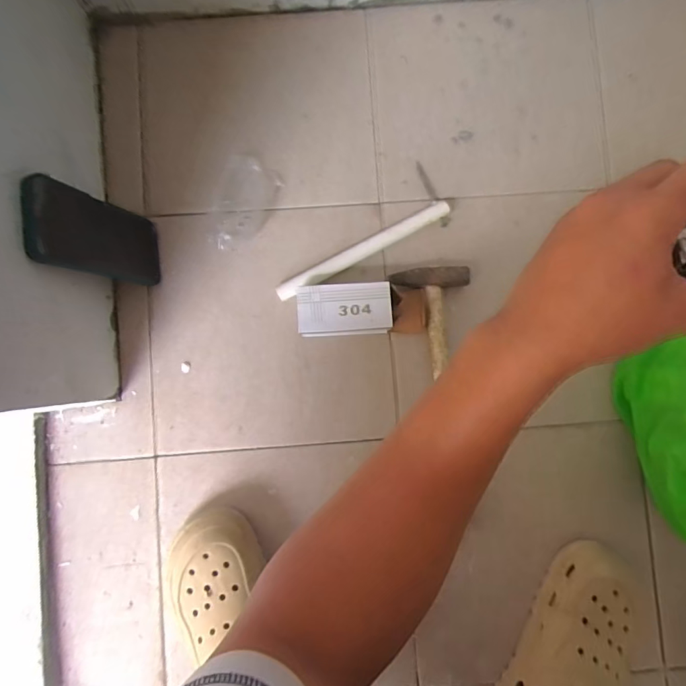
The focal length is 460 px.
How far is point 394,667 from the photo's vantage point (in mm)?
551

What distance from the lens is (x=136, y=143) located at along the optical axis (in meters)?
0.566

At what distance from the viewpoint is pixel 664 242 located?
22.7cm

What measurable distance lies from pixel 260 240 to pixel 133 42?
29.7 centimetres

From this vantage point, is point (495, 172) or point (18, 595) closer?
point (495, 172)

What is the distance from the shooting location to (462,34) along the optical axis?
0.602 meters

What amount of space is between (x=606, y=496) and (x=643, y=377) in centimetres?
16.0

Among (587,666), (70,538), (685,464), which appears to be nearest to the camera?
(685,464)

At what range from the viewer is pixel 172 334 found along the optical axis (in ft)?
1.856

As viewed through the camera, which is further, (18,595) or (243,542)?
(18,595)

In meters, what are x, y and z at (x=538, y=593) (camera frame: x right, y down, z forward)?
(0.236, 0.302, 0.551)

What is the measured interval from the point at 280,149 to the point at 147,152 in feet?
0.541

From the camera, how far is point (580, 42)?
0.601m

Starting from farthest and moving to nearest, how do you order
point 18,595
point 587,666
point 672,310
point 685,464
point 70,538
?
point 18,595 → point 70,538 → point 587,666 → point 685,464 → point 672,310

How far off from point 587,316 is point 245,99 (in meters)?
0.521

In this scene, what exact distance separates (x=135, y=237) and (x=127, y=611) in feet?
1.428

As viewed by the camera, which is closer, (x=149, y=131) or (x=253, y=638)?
(x=253, y=638)

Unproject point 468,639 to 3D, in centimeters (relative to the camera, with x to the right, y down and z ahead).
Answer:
(15.3, 36.0, 55.5)

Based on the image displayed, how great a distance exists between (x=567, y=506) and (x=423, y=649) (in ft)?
0.813

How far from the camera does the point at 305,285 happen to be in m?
0.543

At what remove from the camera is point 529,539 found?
1.830 ft

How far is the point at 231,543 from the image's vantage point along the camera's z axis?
499 millimetres

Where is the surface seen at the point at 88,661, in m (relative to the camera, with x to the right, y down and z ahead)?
(-0.297, 0.370, 0.533)
